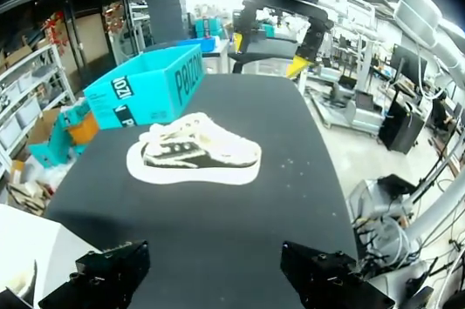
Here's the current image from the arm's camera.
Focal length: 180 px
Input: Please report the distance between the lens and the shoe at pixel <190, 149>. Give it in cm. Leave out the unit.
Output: 28
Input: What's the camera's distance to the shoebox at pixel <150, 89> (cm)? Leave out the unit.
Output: 40
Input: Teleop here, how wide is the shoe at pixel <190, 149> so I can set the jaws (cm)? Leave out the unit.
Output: 12
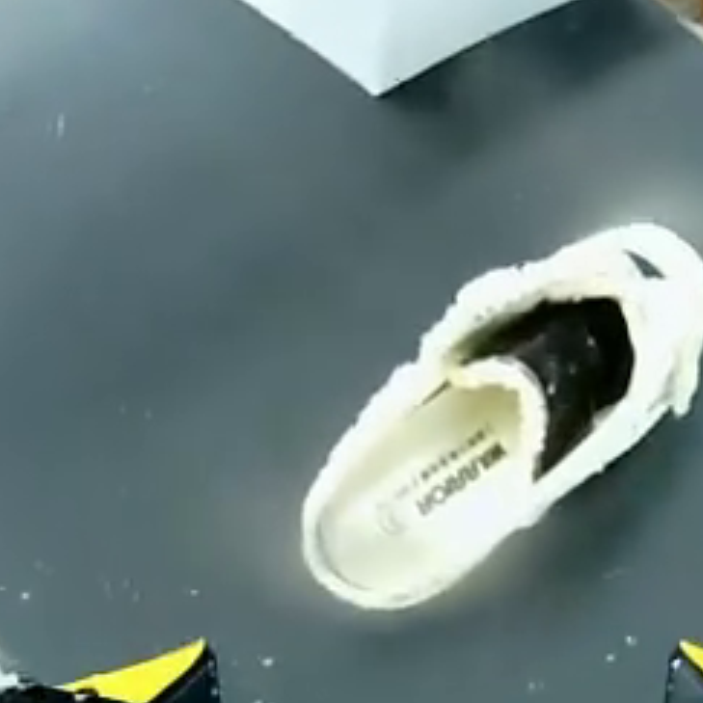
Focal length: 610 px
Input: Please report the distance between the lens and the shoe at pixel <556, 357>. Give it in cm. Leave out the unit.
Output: 25
